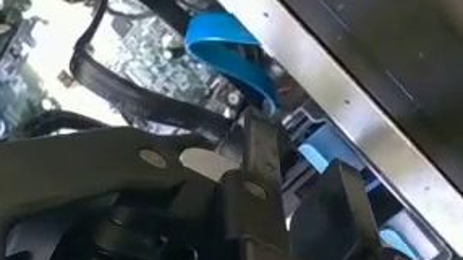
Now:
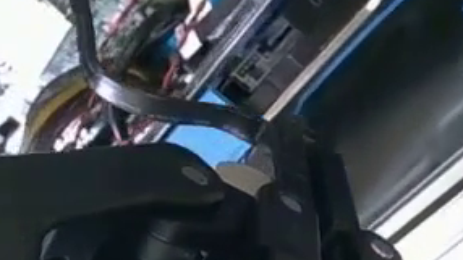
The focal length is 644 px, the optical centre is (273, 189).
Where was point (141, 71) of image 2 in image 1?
hidden
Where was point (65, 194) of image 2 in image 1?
on the gripper
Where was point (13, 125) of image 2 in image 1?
hidden
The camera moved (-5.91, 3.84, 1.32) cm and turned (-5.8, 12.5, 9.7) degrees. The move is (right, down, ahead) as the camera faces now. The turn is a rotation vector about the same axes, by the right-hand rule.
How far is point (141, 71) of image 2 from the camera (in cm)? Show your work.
Same point in image 1: hidden, so can't triangulate
Estimated depth ≈ 28.8 cm
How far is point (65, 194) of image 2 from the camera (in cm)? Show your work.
Same point in image 1: it moves with the camera, so can't triangulate
Estimated depth ≈ 9.2 cm
